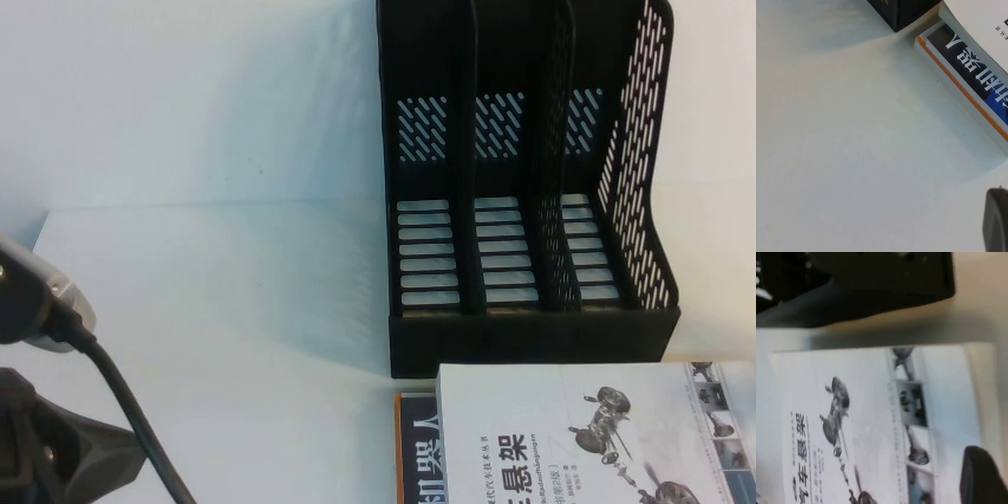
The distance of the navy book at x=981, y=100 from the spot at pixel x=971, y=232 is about 0.156 meters.
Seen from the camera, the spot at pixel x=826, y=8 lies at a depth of 0.468 meters.
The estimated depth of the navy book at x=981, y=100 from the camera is 0.379 meters.
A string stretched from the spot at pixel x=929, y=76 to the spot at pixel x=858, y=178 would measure 0.166 meters.
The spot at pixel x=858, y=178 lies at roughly 0.395 meters from the camera.
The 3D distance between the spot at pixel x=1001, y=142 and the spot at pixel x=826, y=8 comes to 0.307 meters.
